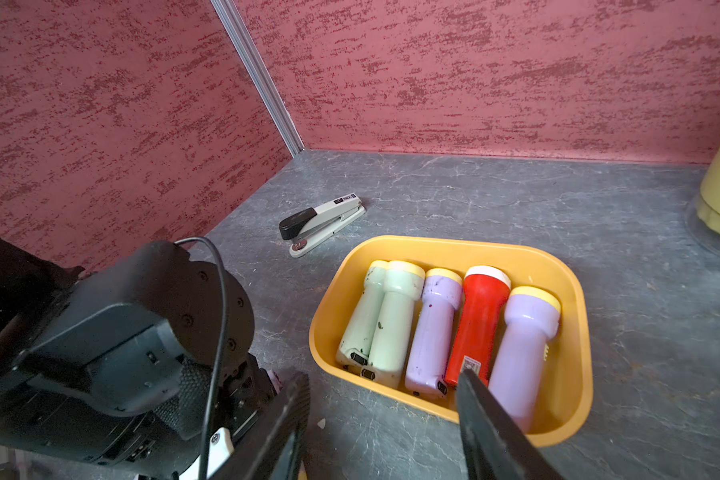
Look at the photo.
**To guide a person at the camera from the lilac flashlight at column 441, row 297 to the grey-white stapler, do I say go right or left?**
left

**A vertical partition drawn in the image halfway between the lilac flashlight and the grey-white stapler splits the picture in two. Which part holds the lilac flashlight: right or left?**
right

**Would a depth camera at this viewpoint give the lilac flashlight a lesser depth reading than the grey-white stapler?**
yes

